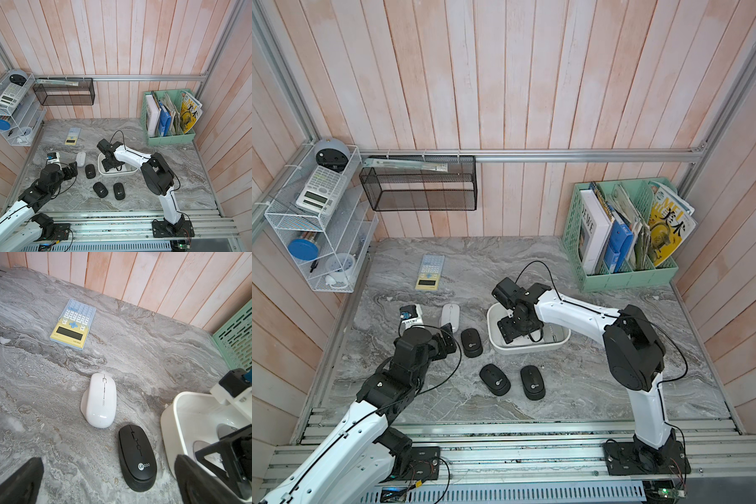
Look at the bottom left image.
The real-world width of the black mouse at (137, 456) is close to 5.8 cm.
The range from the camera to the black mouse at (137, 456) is 22.7 cm.
